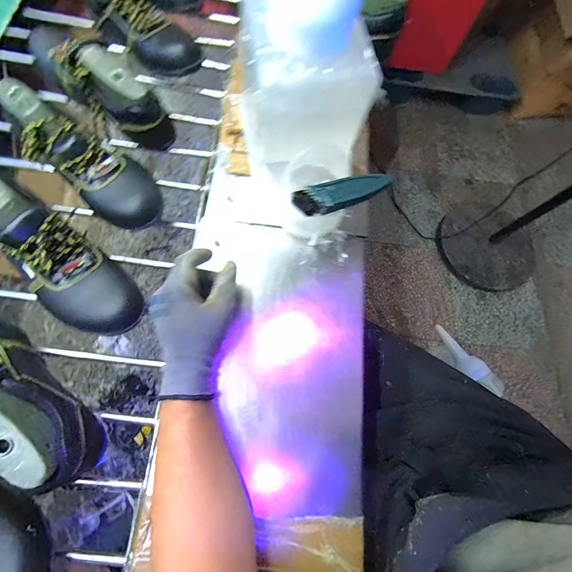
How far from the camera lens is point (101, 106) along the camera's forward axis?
44.3 cm

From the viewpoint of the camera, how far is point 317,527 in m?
0.322

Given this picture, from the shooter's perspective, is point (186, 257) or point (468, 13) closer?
point (186, 257)

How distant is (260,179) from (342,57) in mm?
182

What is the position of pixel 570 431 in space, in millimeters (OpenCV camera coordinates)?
(957, 488, 1003)

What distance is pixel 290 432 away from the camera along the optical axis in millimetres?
353

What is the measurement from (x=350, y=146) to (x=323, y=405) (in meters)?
0.337

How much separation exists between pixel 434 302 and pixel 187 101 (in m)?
1.062

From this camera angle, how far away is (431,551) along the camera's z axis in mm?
230

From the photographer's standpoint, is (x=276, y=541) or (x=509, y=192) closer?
(x=276, y=541)

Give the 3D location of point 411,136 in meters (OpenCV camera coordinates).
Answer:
(0.565, -0.674, 1.347)

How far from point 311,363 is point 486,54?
61.78 inches

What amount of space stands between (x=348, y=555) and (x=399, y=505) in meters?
0.082

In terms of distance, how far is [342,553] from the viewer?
1.037 ft

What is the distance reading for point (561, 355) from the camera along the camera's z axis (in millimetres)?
1109

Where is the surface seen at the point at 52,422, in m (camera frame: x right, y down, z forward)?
(-0.233, 0.136, 0.298)

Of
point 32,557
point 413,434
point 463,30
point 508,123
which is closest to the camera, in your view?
point 32,557

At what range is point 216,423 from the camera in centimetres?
31.5

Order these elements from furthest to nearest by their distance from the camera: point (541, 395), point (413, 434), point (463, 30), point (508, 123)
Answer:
point (508, 123) > point (463, 30) > point (541, 395) > point (413, 434)

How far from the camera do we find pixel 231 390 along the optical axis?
355 millimetres

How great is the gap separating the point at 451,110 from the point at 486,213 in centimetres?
52.4

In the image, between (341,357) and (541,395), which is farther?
(541,395)

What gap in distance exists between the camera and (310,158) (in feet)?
1.262
